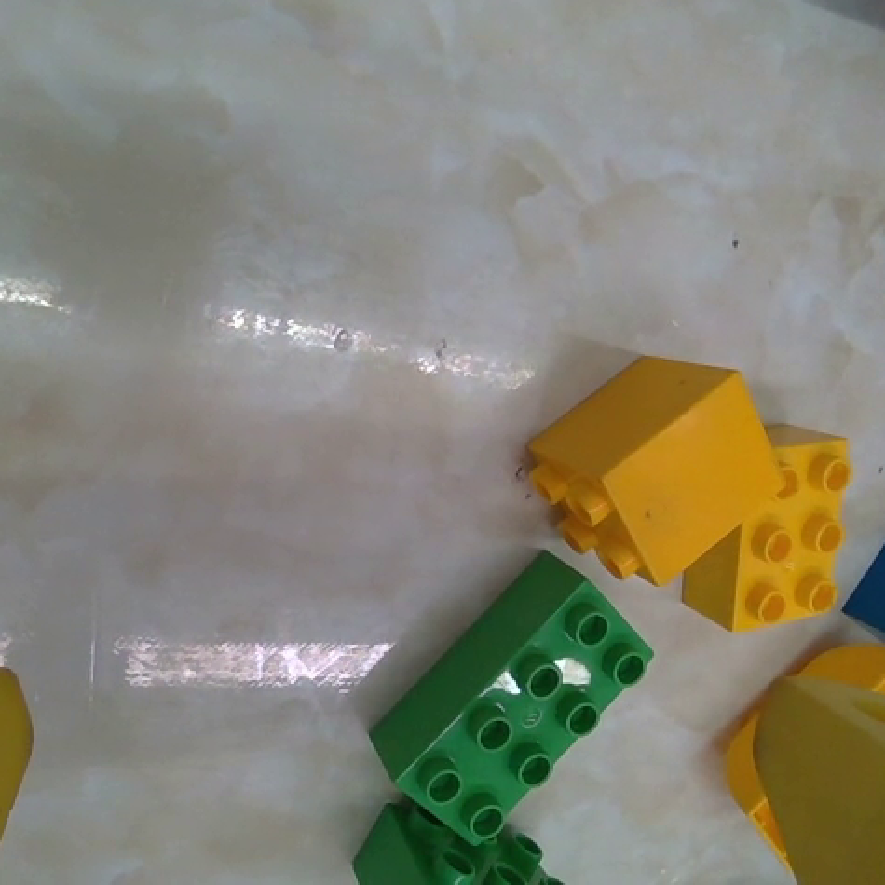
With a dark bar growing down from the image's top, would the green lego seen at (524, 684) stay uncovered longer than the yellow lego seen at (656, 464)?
Yes

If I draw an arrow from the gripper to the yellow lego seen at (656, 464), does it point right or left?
Right

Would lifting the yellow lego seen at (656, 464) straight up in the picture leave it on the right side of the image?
Yes

